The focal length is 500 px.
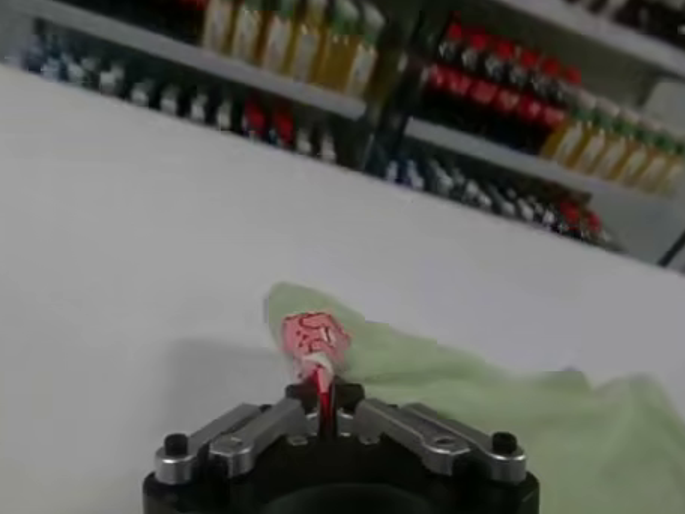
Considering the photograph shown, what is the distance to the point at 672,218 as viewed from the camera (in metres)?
1.544

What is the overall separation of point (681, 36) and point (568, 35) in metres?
0.296

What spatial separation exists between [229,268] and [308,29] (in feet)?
3.225

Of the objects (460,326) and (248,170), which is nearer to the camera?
(460,326)

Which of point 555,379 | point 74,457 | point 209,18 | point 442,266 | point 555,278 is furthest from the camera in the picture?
point 209,18

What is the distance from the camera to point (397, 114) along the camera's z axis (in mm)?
1204

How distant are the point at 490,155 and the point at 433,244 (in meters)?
0.952

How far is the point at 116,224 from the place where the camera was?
0.348 m

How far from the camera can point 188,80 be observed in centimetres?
138.0

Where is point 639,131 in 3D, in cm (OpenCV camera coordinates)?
(80.8, -34.2, 144.7)

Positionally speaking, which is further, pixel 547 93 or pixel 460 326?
pixel 547 93

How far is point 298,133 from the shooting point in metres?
1.373

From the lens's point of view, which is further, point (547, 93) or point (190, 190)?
point (547, 93)

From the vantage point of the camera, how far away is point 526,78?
52.64 inches

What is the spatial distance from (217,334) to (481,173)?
1498mm

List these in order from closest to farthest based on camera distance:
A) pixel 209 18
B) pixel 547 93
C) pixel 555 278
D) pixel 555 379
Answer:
1. pixel 555 379
2. pixel 555 278
3. pixel 209 18
4. pixel 547 93

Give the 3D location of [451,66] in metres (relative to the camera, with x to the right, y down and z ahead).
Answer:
(0.268, -0.473, 1.279)

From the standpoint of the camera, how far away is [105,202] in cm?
36.6

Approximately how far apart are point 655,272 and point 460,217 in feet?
1.038

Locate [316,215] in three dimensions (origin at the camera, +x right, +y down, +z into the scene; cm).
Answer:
(-2.6, -3.9, 47.8)

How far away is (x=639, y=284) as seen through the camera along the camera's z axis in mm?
660

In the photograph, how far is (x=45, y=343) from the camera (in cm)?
24.3

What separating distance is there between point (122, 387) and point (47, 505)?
0.067 m
